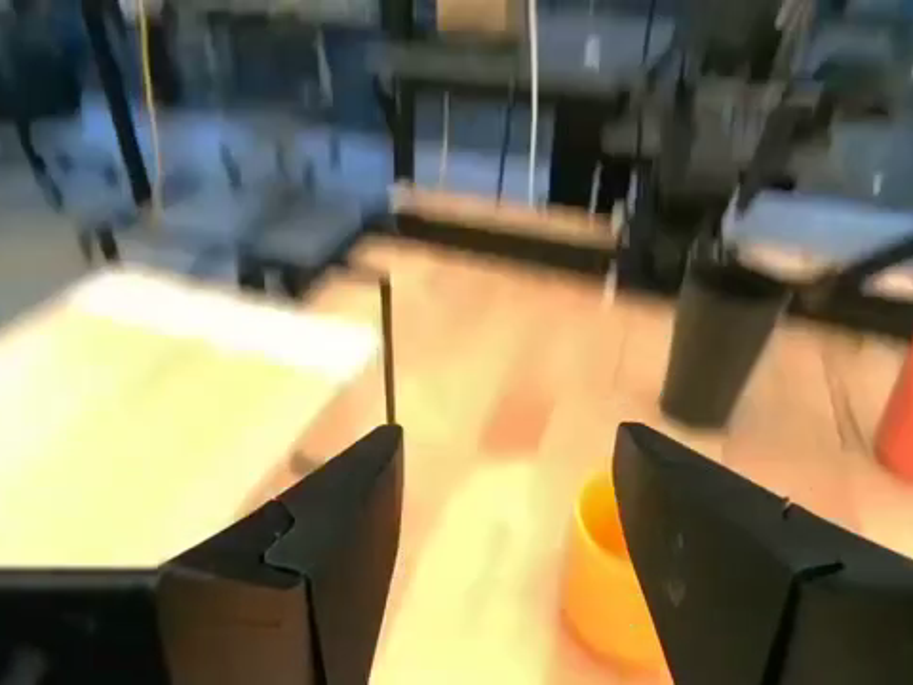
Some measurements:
Judged by distance to the camera, the orange mug located at [611, 569] versus the black tumbler located at [718, 343] is closer.
Toward the orange mug located at [611, 569], the black tumbler located at [718, 343] must move in the image in this vertical direction: down.
Increasing the gripper's distance from the orange mug located at [611, 569] requires a lateral move to the left.
Horizontally, the gripper falls on this side of the black tumbler located at [718, 343] in the photo: left
